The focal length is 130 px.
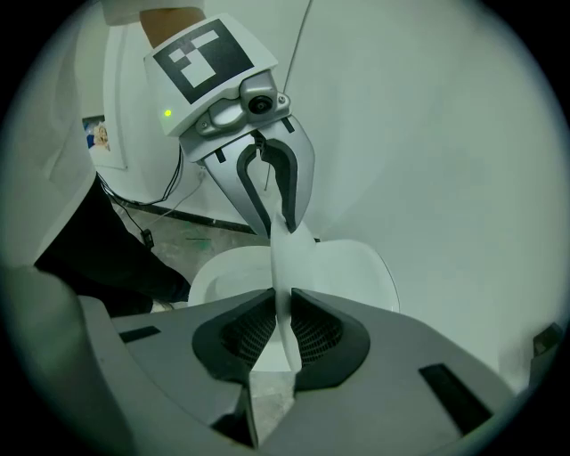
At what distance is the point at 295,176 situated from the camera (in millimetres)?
119

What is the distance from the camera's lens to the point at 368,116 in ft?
1.322

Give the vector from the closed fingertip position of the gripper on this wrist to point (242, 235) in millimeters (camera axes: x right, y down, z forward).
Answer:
(-303, 12, 801)

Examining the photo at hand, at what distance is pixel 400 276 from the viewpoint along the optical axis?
0.498 meters

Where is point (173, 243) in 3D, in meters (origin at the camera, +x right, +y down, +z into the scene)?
(-0.676, 0.103, 0.655)

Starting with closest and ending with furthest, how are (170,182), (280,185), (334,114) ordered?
1. (280,185)
2. (334,114)
3. (170,182)

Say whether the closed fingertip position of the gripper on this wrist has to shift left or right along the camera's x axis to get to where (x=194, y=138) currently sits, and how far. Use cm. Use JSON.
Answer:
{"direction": "left", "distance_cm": 7.1}

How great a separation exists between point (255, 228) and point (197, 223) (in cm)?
86.2

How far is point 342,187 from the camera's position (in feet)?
2.281

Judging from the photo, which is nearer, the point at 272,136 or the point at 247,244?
the point at 272,136

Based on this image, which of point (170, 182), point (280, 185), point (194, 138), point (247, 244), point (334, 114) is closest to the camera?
point (194, 138)

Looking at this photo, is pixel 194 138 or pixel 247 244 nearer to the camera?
pixel 194 138

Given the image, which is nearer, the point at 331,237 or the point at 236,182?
the point at 236,182

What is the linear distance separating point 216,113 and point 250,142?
1.44 inches

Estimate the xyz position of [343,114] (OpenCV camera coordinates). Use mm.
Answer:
(216, -432, 407)

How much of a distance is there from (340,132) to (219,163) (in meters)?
0.565

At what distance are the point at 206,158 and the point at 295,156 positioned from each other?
79mm

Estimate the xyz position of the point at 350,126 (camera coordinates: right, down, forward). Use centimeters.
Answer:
(25.7, -40.9, 44.3)

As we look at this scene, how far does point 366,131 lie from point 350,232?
0.583m

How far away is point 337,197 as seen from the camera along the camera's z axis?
0.750 m

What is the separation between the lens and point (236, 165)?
0.351 feet

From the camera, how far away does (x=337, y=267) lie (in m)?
0.440

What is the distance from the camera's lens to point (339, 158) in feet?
1.847

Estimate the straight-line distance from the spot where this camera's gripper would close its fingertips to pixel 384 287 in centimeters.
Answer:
39.8

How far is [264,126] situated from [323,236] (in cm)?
101.9

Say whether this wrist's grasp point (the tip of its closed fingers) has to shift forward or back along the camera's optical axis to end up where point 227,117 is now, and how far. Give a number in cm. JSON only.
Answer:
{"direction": "back", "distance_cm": 2.6}

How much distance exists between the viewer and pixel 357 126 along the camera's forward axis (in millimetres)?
443
